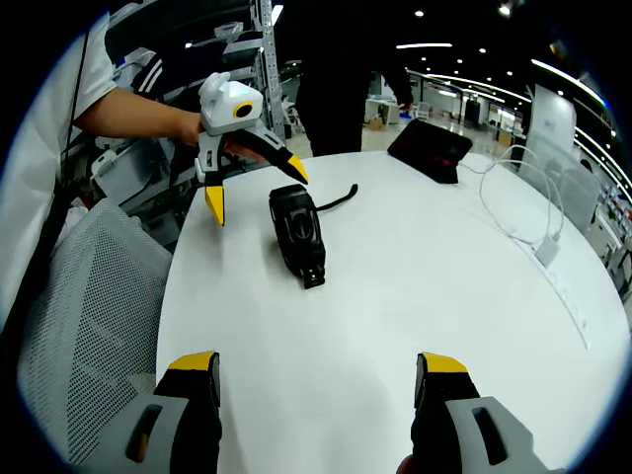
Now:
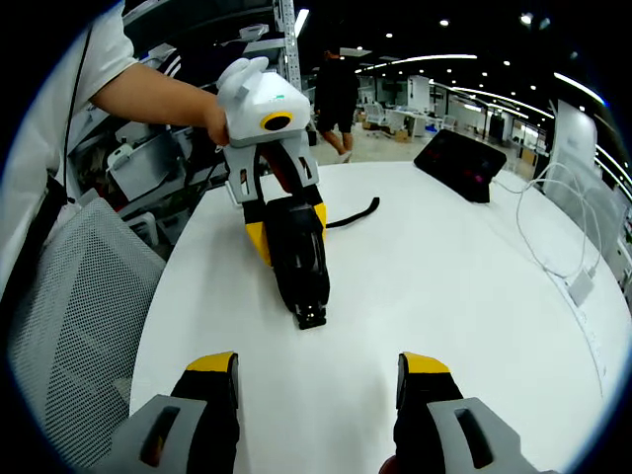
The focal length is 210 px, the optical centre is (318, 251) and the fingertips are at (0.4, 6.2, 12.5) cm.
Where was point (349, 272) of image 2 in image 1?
[336, 252]
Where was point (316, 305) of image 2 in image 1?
[316, 268]
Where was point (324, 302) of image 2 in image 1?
[322, 265]
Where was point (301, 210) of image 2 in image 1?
[301, 195]
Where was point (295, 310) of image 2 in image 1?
[300, 274]
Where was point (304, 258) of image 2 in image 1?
[306, 230]
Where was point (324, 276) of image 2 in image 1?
[321, 244]
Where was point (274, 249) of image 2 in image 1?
[279, 226]
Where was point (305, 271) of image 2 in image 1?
[307, 241]
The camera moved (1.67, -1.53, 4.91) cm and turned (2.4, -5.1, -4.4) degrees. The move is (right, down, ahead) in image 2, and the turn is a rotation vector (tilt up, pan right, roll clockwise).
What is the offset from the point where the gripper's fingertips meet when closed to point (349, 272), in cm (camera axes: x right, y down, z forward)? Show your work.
Same point in image 1: (336, 252)
Lens distortion: small
With the camera's turn undone = (336, 252) rotated by (-2.4, 5.1, 4.4) degrees = (355, 263)
Shift in y = 263 - 272 = -9 px, too small to triangulate
Depth ~ 22.4 cm
Right of the camera = (x - centre x) * depth / focal length = (349 - 318) * 22.4 / 210 = 3.3 cm
Down from the camera = (y - centre y) * depth / focal length = (272 - 251) * 22.4 / 210 = 2.2 cm
From the fingertips = (right, down, depth) - fingertips = (3.3, 2.2, 22.4) - (0.4, 6.2, 12.5) = (2.9, -4.0, 9.9) cm
Would closing now pinch that exact spot? no
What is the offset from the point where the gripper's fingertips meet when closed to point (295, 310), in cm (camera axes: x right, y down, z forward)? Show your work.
Same point in image 1: (300, 274)
Lens distortion: too large to triangulate
Depth ~ 17.9 cm
Right of the camera ~ -2.0 cm
Down from the camera ~ 5.2 cm
From the fingertips = (right, down, depth) - fingertips = (-2.0, 5.2, 17.9) - (0.4, 6.2, 12.5) = (-2.4, -1.0, 5.4) cm
Would closing now pinch that exact spot? no
